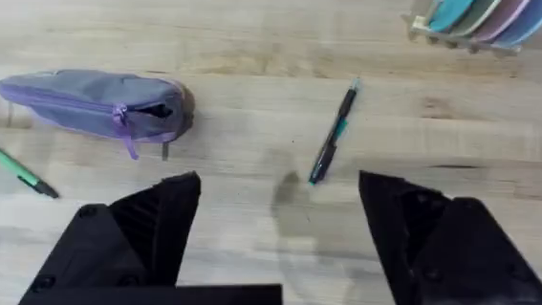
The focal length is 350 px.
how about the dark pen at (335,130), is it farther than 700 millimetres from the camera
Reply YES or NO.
NO
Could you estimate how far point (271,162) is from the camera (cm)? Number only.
45.1
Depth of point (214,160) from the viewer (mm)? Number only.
461
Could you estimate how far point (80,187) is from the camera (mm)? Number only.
481
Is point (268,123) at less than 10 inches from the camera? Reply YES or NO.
NO
